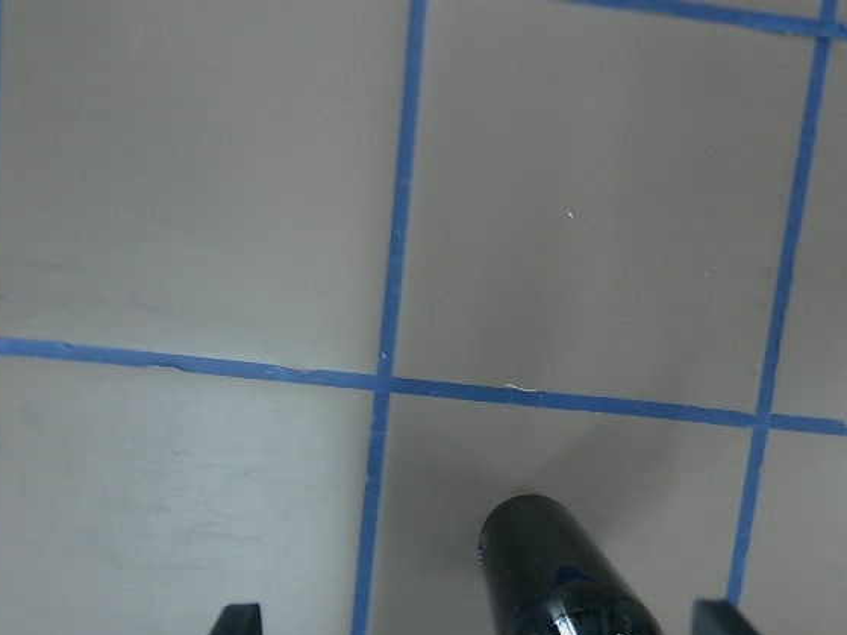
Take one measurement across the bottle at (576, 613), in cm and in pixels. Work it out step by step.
Physical span ≈ 6.7 cm
Endpoints: (496, 629), (639, 601)
Span in pixels = √((639 − 496)² + (629 − 601)²) = 146 px
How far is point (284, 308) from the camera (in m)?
0.42
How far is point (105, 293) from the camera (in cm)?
41.9
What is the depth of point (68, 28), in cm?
40.1
